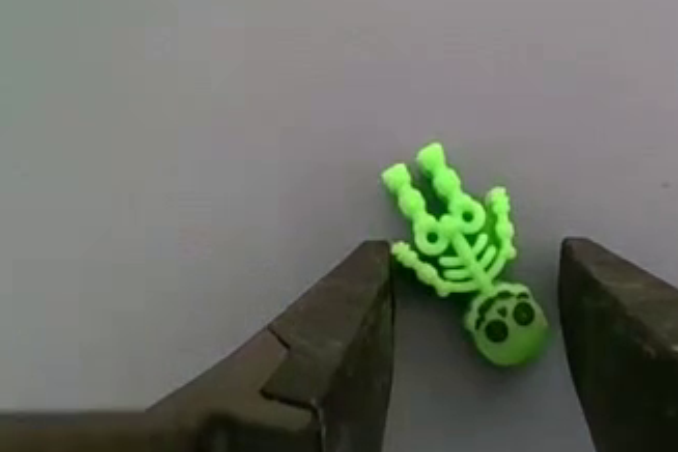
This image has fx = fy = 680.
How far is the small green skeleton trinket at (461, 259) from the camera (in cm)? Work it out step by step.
Real size ≈ 3.4 cm
Edges: (426, 148), (494, 363)
Apparent size = √((494 − 426)² + (363 − 148)²) = 225 px
Distance from the camera = focal length × real size / apparent size = 680 × 3.4 / 225 = 10.3 cm
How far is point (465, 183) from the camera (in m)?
0.111
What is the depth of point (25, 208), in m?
0.109
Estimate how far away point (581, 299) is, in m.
0.093
